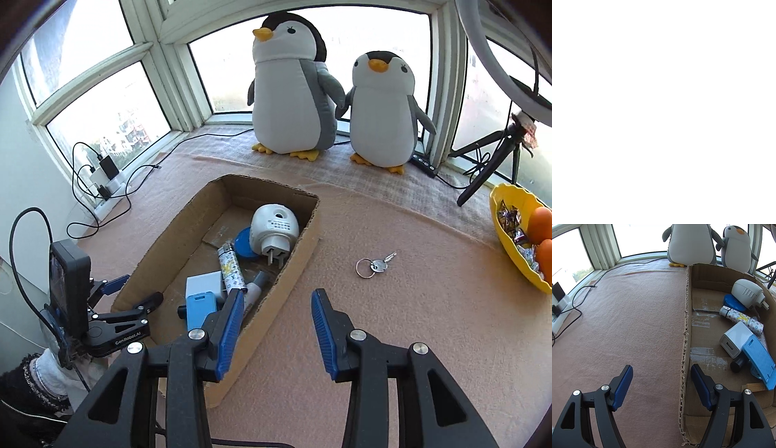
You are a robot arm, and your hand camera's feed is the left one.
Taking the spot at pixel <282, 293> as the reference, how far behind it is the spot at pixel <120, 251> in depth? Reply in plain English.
Close to 134 mm.
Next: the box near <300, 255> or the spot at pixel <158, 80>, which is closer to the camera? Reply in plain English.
The box near <300, 255> is in front.
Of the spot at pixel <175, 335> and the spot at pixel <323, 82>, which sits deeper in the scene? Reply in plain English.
That would be the spot at pixel <323, 82>.
